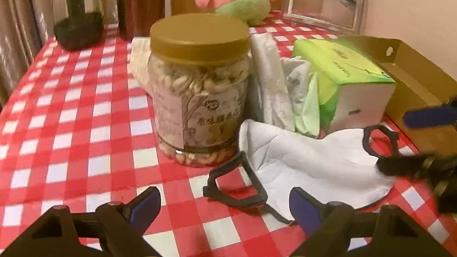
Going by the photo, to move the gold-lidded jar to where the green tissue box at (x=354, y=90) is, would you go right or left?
right

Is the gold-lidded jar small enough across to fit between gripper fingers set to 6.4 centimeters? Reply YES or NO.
NO

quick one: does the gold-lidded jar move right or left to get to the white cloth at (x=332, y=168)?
right

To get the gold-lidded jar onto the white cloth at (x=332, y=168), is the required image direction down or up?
down

